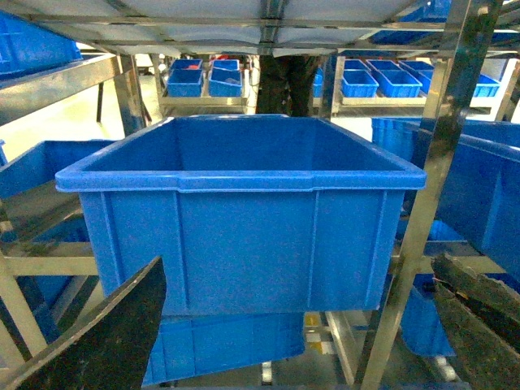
The forward distance from the fingertips along the approach axis to the blue container at <249, 203> is 0.190 m.
With respect to the fingers, the blue container at <249, 203> is located on the left.
